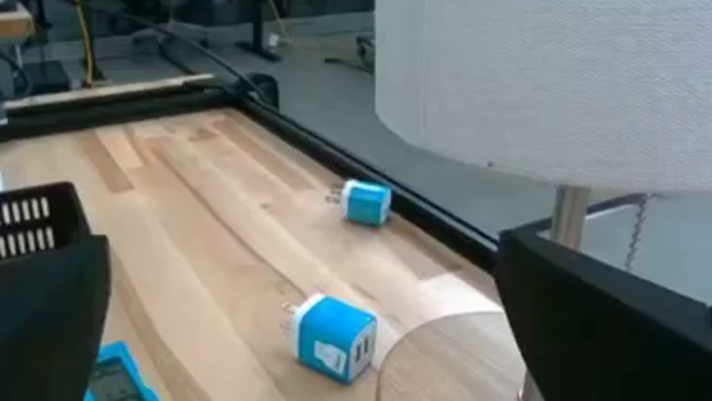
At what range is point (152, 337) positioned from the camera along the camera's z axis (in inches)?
14.57

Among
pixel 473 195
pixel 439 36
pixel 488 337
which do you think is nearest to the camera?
pixel 439 36

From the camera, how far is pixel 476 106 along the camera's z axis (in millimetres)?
177

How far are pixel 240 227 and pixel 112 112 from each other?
0.34 m

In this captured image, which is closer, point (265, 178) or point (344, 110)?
point (265, 178)

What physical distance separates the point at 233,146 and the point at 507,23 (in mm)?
542

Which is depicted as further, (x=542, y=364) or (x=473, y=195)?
(x=473, y=195)

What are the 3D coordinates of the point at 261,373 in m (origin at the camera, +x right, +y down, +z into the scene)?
(-0.054, 0.097, 0.349)

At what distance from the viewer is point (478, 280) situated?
0.45 m

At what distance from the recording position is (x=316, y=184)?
59.1 centimetres

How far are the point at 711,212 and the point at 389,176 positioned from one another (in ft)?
7.96

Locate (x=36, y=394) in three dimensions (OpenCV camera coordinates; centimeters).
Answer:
(-4.1, 2.5, 7.5)

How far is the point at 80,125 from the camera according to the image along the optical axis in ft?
2.32

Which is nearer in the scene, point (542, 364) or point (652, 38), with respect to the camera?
point (542, 364)

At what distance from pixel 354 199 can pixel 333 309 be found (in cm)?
17.0

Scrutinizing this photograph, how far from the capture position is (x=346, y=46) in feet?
16.21

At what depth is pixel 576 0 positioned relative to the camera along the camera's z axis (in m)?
0.16

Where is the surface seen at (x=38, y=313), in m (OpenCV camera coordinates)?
(-0.041, 0.015, 0.074)

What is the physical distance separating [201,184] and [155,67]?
377.9 cm

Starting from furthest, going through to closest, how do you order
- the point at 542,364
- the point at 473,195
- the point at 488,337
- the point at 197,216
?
the point at 473,195 > the point at 197,216 > the point at 488,337 > the point at 542,364

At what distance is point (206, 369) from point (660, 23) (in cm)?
28.6

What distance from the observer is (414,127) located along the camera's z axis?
0.632ft

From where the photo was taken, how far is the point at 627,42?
156mm
